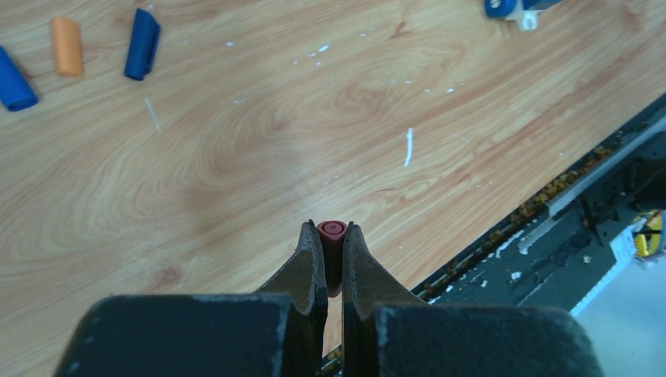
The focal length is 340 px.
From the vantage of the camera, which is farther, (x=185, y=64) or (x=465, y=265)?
(x=465, y=265)

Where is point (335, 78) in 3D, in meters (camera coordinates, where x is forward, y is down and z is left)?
(0.266, -0.089, 0.003)

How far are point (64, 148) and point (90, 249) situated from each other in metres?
0.06

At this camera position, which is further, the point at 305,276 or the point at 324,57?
the point at 324,57

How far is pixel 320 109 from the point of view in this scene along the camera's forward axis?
10.27 inches

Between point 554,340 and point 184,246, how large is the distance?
228mm

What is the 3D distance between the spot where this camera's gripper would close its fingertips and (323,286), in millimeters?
65

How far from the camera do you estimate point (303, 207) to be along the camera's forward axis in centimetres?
25.5

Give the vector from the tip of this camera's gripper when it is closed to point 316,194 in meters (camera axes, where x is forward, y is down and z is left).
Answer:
(0.110, -0.015, 0.016)

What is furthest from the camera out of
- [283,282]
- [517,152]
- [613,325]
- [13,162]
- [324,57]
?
[613,325]

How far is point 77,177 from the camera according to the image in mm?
199

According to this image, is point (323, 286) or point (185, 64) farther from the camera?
point (185, 64)

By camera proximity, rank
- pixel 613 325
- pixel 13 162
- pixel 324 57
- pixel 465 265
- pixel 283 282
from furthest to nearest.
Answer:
pixel 613 325
pixel 465 265
pixel 324 57
pixel 13 162
pixel 283 282

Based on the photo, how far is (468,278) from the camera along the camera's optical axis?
0.32 m

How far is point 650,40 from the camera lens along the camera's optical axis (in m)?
0.45

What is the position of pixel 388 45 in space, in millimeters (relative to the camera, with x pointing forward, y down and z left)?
(285, -123, -41)

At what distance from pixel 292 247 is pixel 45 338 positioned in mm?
153

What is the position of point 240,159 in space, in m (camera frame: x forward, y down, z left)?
(0.237, -0.022, 0.069)

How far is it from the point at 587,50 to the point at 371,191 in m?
0.33

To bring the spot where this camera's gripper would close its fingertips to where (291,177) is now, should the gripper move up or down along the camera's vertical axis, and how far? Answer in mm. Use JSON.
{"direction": "up", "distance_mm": 28}

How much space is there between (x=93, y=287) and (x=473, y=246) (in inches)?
11.89

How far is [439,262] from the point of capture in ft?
1.00

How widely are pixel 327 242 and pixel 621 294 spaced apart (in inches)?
18.79

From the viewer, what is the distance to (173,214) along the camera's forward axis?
22.0cm

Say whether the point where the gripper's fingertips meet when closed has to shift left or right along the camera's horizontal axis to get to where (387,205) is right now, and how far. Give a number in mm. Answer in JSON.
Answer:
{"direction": "right", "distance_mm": 42}

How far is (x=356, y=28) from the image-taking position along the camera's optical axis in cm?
27.3

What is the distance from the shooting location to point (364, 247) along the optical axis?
11.4 cm
